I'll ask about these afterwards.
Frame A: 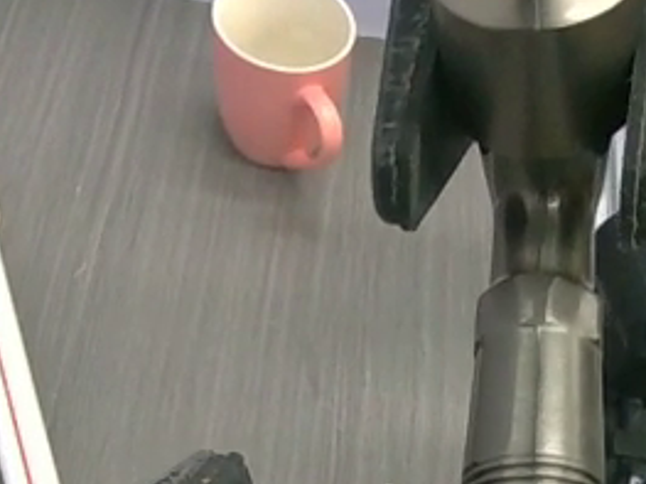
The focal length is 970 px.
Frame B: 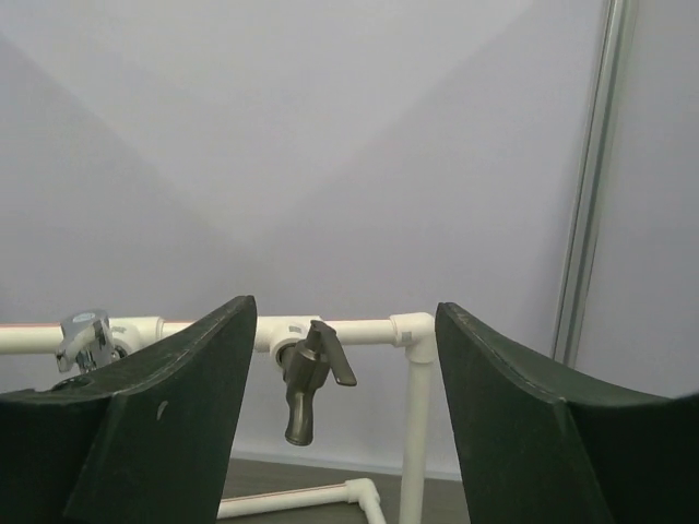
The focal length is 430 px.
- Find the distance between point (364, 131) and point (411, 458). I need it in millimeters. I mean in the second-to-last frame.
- 246 millimetres
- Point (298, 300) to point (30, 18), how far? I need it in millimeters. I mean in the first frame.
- 277 millimetres
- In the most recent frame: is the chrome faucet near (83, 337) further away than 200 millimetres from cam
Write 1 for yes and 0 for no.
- 1
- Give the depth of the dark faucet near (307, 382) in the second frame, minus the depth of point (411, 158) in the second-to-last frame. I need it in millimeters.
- 160 millimetres
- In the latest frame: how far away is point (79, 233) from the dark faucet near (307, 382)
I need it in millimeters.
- 671 millimetres
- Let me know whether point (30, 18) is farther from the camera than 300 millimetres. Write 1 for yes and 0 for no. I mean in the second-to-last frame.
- 1
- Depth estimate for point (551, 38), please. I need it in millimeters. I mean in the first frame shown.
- 122 millimetres
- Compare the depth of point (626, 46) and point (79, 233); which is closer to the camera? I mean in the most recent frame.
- Point (626, 46)
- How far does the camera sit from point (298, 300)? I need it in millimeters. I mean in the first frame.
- 606 millimetres
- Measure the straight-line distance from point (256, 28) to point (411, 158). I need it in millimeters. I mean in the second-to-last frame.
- 514 millimetres
